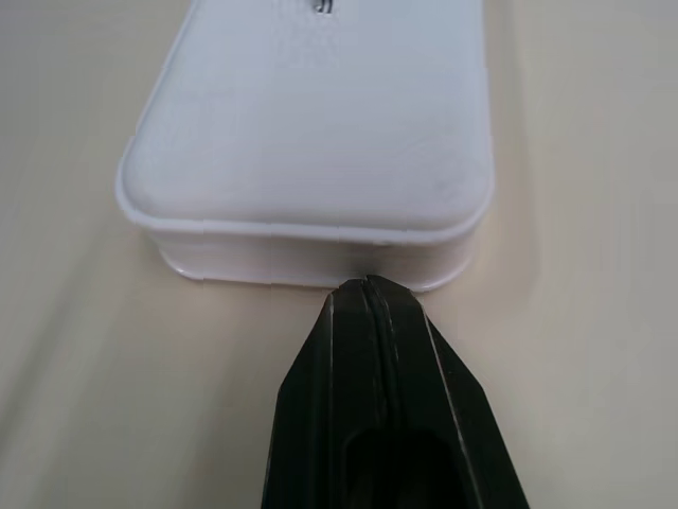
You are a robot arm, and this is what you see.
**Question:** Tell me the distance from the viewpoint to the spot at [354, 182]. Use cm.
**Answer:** 8.4

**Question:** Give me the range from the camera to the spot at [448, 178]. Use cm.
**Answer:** 8.6

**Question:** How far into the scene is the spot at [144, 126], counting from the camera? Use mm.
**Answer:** 97

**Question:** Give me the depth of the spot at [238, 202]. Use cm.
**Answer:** 8.5

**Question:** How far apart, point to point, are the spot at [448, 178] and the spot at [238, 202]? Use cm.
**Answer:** 4.3

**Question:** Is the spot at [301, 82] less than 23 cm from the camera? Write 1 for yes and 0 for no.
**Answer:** 1

